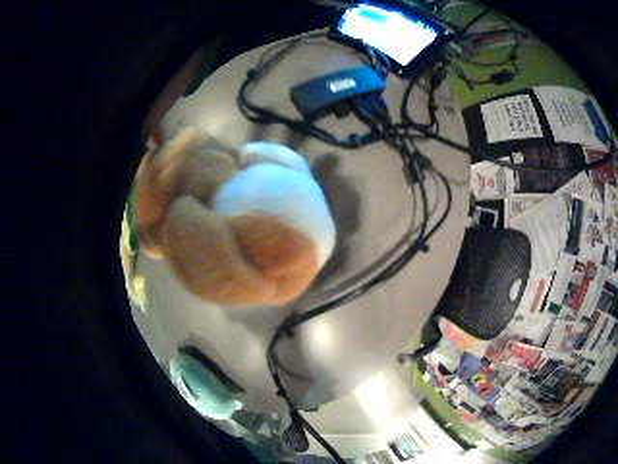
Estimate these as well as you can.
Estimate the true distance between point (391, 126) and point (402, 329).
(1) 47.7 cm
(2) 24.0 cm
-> 2
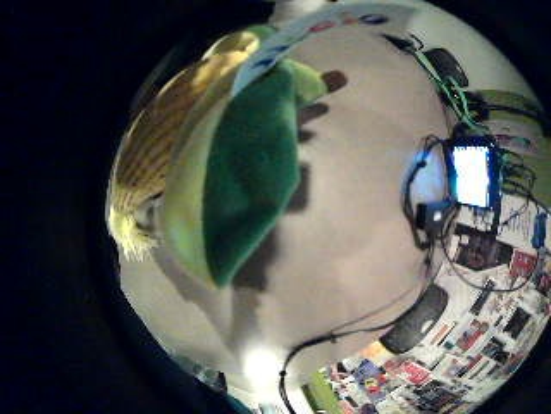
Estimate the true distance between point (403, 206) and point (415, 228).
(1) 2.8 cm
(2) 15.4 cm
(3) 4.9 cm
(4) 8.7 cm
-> 3
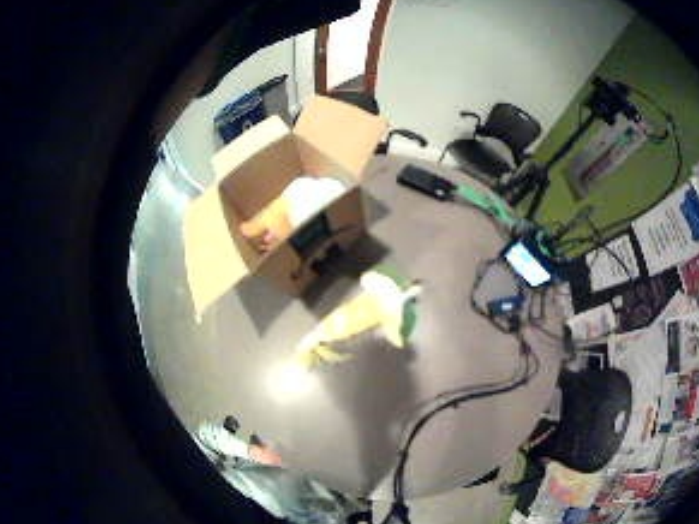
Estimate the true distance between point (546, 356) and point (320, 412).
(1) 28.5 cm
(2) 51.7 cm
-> 2
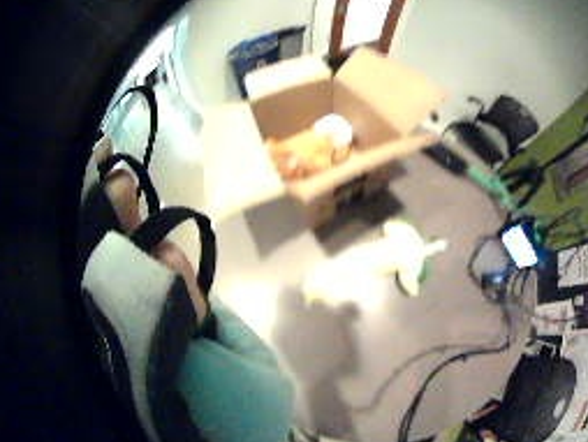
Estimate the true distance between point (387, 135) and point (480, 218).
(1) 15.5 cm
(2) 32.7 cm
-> 2
